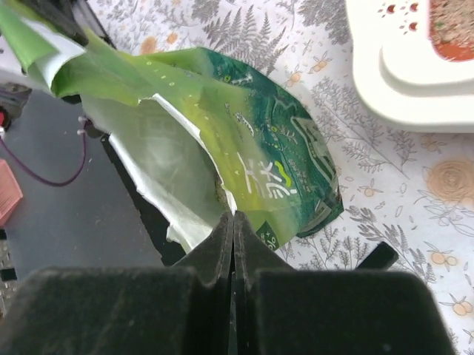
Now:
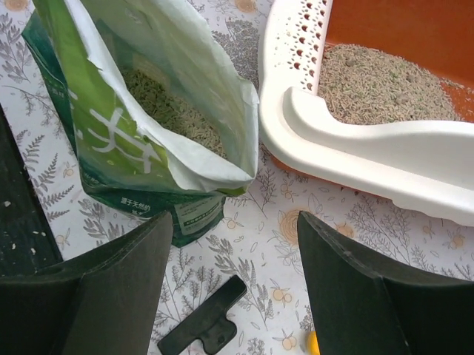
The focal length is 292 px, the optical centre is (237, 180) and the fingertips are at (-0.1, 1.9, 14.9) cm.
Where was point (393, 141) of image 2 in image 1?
out of view
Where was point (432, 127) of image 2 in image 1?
out of view
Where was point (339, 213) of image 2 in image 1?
out of view
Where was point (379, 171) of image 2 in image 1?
out of view
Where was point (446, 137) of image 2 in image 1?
out of view
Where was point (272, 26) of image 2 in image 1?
out of view
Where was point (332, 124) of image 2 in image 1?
[446, 69]
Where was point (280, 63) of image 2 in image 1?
[368, 17]
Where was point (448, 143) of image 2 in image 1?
out of view
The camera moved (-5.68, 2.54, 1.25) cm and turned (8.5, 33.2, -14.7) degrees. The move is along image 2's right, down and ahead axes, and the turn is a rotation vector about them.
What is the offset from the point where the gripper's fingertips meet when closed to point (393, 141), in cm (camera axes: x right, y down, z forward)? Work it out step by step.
Same point in image 1: out of view, so can't triangulate
Depth by eye ~ 22.1 cm
Right of the camera ~ 12.0 cm
Down from the camera ~ -3.0 cm
From the fingertips = (right, down, depth) - fingertips = (12.0, -3.0, 22.1) - (-0.1, 1.9, 14.9) = (12.1, -4.9, 7.2) cm
Is that point where the fingertips would close? no
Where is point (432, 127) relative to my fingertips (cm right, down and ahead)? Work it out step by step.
Same point in image 1: out of view, so can't triangulate
Depth by eye ~ 20.4 cm
Right of the camera ~ 13.9 cm
Down from the camera ~ -3.8 cm
From the fingertips = (right, down, depth) - fingertips = (13.9, -3.8, 20.4) - (-0.1, 1.9, 14.9) = (14.0, -5.7, 5.5) cm
Is that point where the fingertips would close? no
